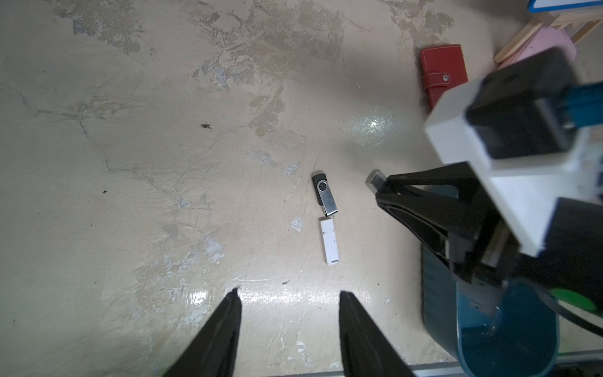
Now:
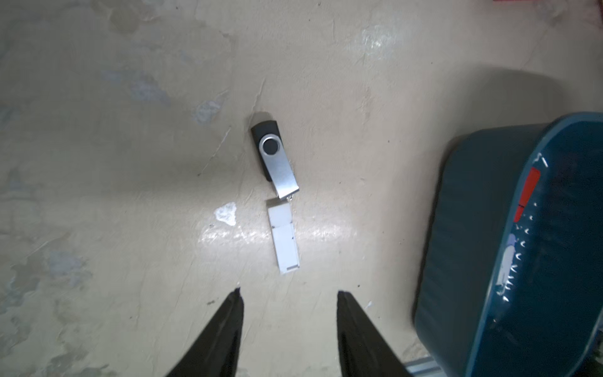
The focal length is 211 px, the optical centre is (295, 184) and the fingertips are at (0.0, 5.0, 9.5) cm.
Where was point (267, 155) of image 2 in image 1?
[321, 190]
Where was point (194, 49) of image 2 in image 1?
[287, 141]
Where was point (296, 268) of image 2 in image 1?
[336, 262]
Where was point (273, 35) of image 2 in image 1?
[322, 135]
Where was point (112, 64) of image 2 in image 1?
[253, 148]
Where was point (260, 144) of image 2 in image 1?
[317, 185]
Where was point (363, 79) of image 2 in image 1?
[368, 154]
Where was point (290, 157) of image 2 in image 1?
[332, 193]
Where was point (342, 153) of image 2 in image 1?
[360, 192]
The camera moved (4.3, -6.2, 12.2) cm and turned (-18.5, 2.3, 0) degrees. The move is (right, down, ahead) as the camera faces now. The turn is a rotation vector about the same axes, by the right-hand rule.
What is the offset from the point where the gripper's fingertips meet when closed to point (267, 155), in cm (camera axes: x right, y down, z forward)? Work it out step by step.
In image 1: (321, 190)
Lens distortion: small
With the camera's turn undone = (321, 190) rotated by (18.5, -2.3, 0) degrees = (313, 120)
Parallax in x = 313 - 267 = 46 px
Pixels from centre = 313 - 295 = 18 px
Depth = (focal length * move right - pixels from centre * move ahead) / parallax = (211 * 4.3 - 18 * 12.2) / 46 = (907.3 - 219.6) / 46 = 687.7 / 46 = 15.0 cm
Right of the camera ~ -2.0 cm
Down from the camera ~ -1.9 cm
From the fingertips = (right, down, depth) - fingertips = (-2.0, -1.9, 15.0) - (0.0, 5.0, 9.5) = (-2.0, -6.9, 5.5) cm
Between the fingers? no
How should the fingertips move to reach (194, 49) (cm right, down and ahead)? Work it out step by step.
In image 1: (287, 141)
Lens distortion: small
With the camera's turn undone = (287, 141) rotated by (18.5, -2.3, 0) degrees = (277, 62)
Parallax in x = 277 - 194 = 83 px
Pixels from centre = 277 - 295 = -18 px
Depth = (focal length * move right - pixels from centre * move ahead) / parallax = (211 * 4.3 - (-18) * 12.2) / 83 = (907.3 - (-219.6)) / 83 = 1126.9 / 83 = 13.6 cm
Right of the camera ~ -6.5 cm
Down from the camera ~ -8.1 cm
From the fingertips = (right, down, depth) - fingertips = (-6.5, -8.1, 13.6) - (0.0, 5.0, 9.5) = (-6.5, -13.1, 4.1) cm
Between the fingers? no
